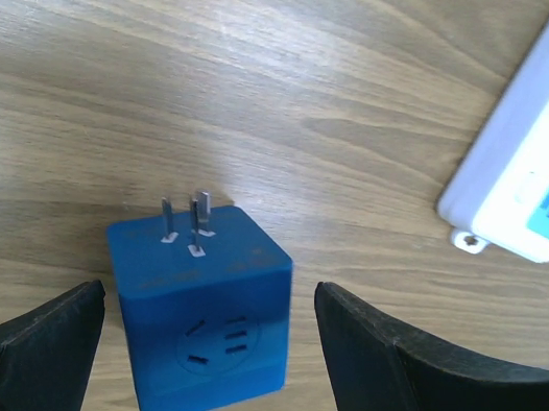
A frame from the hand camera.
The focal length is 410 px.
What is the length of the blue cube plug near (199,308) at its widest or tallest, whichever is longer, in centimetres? 8.4
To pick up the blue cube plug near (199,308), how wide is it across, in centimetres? 5.5
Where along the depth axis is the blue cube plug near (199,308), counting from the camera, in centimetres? 12.8
